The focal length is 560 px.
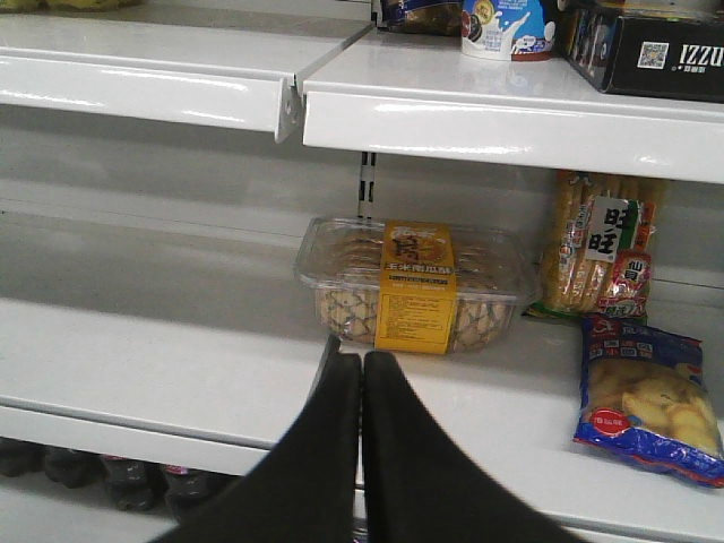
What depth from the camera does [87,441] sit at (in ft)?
1.610

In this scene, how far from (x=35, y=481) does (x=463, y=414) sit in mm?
628

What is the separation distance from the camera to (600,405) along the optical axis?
484 millimetres

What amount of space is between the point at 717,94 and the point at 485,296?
277 millimetres

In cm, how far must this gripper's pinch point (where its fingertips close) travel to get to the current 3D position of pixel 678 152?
23.5

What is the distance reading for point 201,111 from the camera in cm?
33.1

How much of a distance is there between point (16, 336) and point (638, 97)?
60.1 centimetres

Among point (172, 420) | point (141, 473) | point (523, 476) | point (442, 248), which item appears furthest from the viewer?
point (141, 473)

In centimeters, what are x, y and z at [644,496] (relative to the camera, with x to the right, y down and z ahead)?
(22.0, 18.9, 43.9)

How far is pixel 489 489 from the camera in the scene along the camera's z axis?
0.227ft

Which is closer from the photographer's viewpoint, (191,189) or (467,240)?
(467,240)

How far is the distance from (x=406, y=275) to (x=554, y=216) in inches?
8.76

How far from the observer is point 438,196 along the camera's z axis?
2.339ft

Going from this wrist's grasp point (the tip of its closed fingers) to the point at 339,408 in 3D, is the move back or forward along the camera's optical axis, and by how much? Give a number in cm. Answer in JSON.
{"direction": "back", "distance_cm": 3.0}

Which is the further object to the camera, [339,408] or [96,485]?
[96,485]

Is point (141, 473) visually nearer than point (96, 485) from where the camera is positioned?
Yes

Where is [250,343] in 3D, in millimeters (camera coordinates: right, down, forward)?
(-120, 95, 592)

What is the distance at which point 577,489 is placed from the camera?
0.443m

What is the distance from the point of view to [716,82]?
0.293m

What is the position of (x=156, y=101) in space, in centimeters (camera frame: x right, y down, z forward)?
(-12.4, -9.2, 33.5)

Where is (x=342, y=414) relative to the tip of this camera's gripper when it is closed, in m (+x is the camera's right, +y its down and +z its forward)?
(-0.003, -0.004, -0.031)

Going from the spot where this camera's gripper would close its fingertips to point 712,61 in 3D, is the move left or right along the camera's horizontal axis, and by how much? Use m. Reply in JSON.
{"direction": "right", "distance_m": 0.180}

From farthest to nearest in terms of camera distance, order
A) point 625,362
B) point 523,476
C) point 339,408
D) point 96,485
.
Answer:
1. point 96,485
2. point 625,362
3. point 523,476
4. point 339,408

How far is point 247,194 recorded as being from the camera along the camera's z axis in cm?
76.3

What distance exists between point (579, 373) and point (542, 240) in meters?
0.188

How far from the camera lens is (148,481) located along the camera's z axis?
73.3cm

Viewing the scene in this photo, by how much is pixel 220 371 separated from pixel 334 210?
0.934 ft
